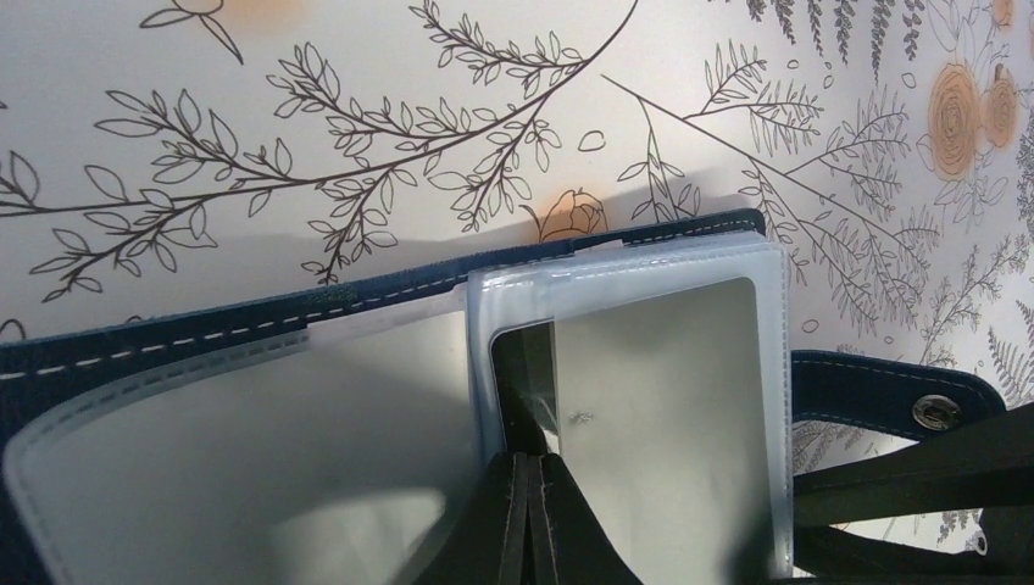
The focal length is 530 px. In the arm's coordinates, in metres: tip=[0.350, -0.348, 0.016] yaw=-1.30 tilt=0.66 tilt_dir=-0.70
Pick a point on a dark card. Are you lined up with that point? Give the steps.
Dark card: at (533, 390)
Spot straight below the gripper: (509, 468)
Offset right in the image: about 0.000 m
Offset up in the image: about 0.016 m
Image right, in the arm's axes = (cos(yaw), sin(yaw)) = (cos(-1.30), sin(-1.30)) = (0.267, -0.964)
Image up, in the arm's axes = (-sin(yaw), cos(yaw)) = (0.964, 0.267)
Move = offset right * image right + offset up * image up = 0.000 * (0.267, -0.964) + 0.016 * (0.964, 0.267) = (0.015, 0.004) m
Target = tip + move = (0.350, -0.348) + (0.015, 0.004) = (0.365, -0.344) m
Distance to move = sqrt(0.015^2 + 0.004^2) = 0.016 m
Lined up (within 0.02 m)? 0.016 < 0.02, so yes
